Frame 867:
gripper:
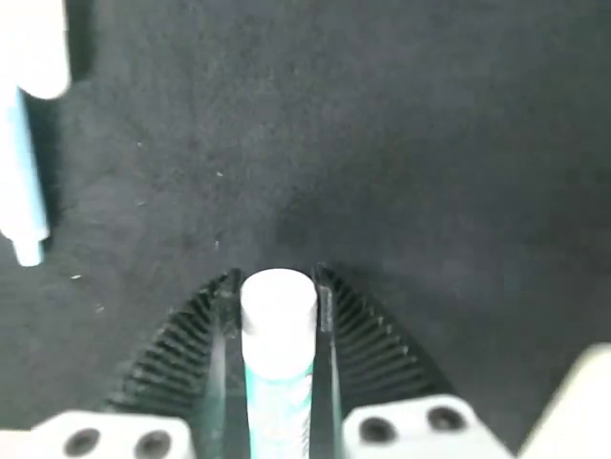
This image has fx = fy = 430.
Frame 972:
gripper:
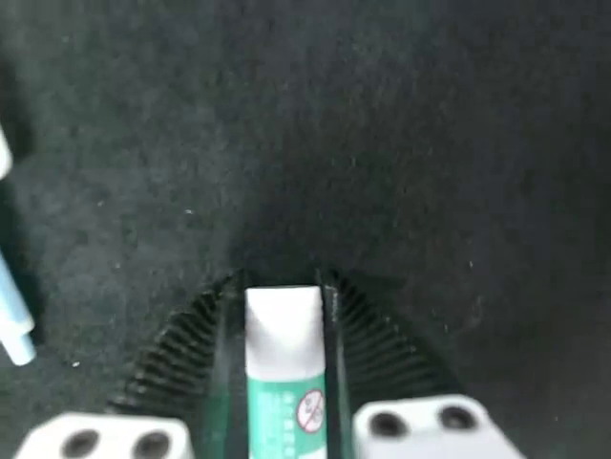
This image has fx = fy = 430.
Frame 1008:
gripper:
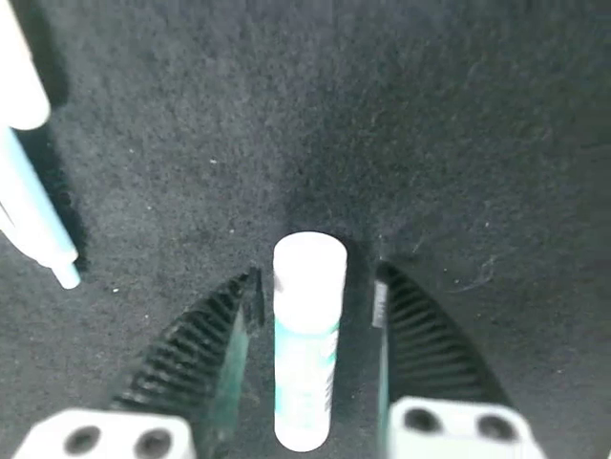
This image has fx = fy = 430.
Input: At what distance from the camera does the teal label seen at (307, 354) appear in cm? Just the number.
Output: 12.7
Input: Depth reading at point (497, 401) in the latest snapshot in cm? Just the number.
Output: 8.2
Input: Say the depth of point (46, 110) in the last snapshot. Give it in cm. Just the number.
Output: 10.8
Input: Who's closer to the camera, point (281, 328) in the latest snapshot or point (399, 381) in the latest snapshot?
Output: point (399, 381) in the latest snapshot
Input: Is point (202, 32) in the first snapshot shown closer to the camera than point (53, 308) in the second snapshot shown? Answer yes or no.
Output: yes
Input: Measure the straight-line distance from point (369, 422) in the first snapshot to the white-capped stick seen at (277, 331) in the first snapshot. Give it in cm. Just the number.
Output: 4.1
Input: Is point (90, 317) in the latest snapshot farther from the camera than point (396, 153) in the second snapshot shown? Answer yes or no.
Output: yes
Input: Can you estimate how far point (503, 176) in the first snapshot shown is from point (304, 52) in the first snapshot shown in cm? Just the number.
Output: 6.1
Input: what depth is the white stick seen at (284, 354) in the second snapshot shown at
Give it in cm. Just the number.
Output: 11.6
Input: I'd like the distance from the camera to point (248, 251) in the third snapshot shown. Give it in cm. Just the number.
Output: 13.2
